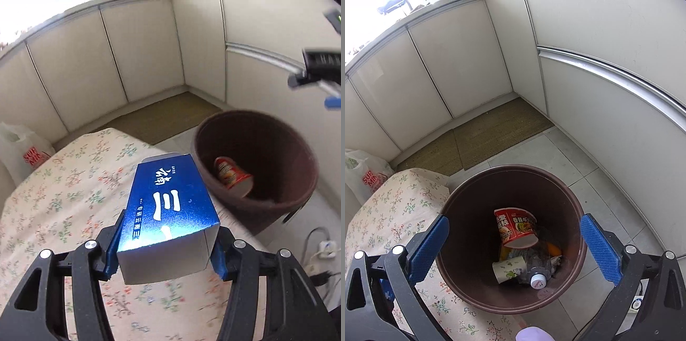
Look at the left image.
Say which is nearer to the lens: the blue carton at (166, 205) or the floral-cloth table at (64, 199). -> the blue carton
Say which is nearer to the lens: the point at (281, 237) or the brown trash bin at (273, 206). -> the brown trash bin at (273, 206)
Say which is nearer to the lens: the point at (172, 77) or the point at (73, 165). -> the point at (73, 165)
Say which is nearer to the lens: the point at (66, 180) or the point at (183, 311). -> the point at (183, 311)
